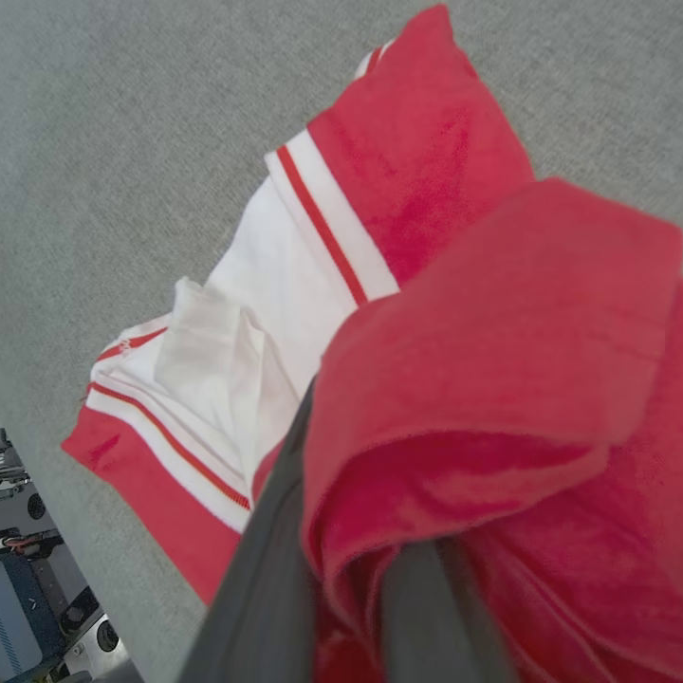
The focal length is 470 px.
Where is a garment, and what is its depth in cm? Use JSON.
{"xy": [404, 162], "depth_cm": 13.8}
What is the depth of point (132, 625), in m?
0.173
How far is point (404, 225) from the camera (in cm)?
13.7
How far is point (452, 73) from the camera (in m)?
0.140
